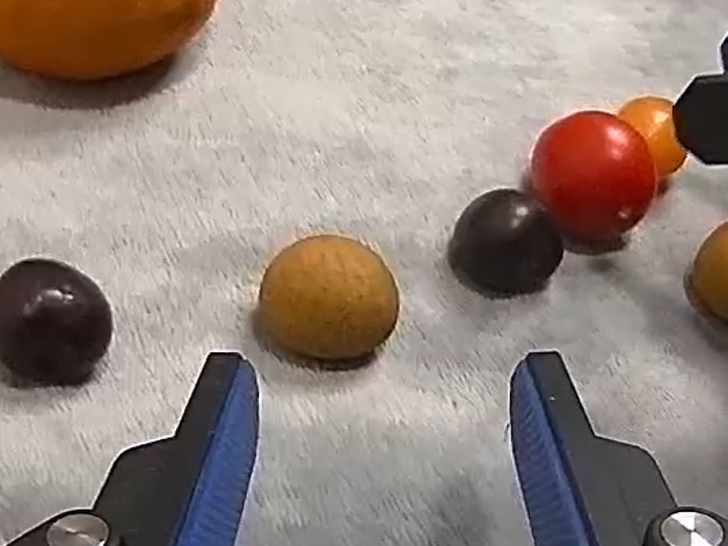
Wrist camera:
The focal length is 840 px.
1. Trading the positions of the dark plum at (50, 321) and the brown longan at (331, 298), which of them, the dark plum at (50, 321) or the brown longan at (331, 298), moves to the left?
the brown longan
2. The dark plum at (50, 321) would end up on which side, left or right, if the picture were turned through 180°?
right
